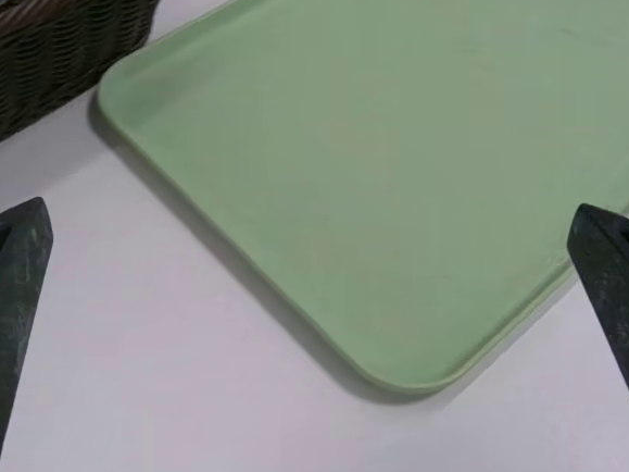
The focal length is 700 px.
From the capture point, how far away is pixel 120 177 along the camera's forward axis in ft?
1.248

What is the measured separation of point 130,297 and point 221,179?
83mm

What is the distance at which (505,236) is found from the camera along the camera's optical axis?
365 millimetres

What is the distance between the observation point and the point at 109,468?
0.951 ft

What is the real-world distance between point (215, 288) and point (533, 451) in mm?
161

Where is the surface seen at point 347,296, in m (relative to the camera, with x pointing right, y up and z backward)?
(0.015, -0.029, -0.341)

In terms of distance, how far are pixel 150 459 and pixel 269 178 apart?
160mm

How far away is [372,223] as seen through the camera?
0.367 metres

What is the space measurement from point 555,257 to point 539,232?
0.63 inches

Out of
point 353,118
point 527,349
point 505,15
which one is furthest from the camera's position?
point 505,15

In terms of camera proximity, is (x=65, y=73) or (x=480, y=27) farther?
(x=480, y=27)

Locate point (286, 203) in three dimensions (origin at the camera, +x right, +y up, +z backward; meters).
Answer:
(-0.016, 0.017, -0.371)

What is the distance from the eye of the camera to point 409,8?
46.7 centimetres

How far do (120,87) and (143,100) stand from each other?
1.8cm

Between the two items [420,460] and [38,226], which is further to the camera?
[420,460]

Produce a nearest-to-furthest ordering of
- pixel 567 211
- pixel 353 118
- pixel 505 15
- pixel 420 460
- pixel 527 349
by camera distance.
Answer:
pixel 420 460
pixel 527 349
pixel 567 211
pixel 353 118
pixel 505 15

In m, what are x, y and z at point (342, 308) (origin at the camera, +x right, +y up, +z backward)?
(0.013, -0.035, -0.337)

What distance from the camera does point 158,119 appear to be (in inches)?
15.86

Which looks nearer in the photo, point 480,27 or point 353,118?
point 353,118

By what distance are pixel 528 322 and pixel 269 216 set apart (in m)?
0.137

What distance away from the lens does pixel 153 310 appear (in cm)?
33.4

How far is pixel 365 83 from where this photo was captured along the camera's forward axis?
42.6 cm

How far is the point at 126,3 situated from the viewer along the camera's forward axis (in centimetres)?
37.6
